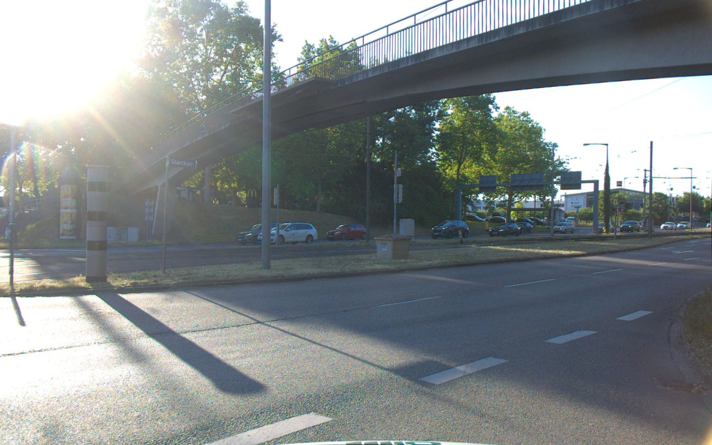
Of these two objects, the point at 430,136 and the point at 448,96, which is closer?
the point at 448,96

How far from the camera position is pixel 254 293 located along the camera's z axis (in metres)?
12.4

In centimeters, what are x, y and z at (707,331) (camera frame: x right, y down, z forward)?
(453, 141, 784)

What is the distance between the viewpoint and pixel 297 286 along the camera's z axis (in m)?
13.8

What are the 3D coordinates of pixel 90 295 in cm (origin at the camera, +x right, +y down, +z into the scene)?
(-531, 144, 1174)

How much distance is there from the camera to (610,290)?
47.1 feet

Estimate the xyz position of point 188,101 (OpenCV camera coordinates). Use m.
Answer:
(-17.26, -11.19, 59.71)

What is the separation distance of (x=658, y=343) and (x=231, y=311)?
6522 millimetres

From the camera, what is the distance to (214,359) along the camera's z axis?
22.0ft

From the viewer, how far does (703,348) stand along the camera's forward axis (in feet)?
23.1

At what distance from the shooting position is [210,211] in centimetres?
5755

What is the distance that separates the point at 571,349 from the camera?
7648 mm

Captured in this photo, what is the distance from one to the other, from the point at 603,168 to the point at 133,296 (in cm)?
6655

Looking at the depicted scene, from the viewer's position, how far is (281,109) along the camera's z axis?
27.9 meters

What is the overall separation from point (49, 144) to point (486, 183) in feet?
162

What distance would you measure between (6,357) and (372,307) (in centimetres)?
605

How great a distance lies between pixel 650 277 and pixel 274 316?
42.1ft

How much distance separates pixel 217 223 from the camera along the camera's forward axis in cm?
5567

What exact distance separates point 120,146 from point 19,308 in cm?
6643

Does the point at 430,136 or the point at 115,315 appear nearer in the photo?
the point at 115,315

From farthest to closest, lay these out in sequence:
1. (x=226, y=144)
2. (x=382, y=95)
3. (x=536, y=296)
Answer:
(x=226, y=144)
(x=382, y=95)
(x=536, y=296)

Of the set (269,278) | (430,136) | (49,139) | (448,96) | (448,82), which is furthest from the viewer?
(430,136)

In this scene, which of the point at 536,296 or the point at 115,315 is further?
the point at 536,296
